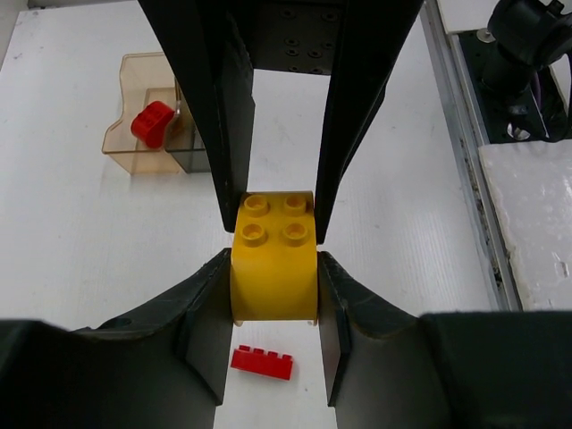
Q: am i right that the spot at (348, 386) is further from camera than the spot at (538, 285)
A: nope
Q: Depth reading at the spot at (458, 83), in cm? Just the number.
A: 50.8
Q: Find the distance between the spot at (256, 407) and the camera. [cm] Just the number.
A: 37.4
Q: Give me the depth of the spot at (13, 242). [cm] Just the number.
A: 46.2
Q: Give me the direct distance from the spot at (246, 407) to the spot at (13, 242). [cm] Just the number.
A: 37.5
